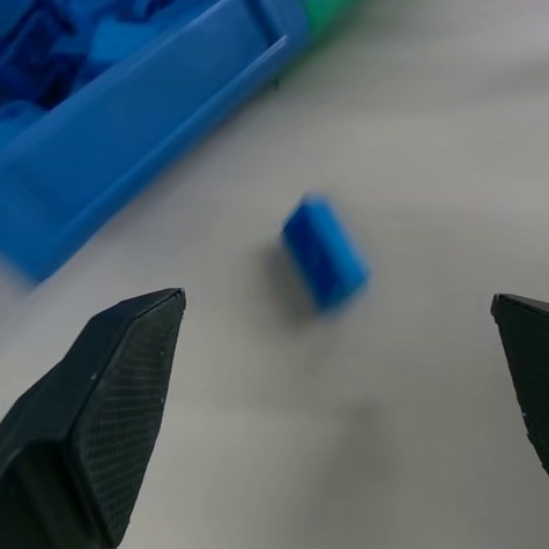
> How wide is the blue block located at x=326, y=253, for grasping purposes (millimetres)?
21 millimetres
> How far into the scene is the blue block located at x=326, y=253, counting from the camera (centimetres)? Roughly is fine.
14 centimetres
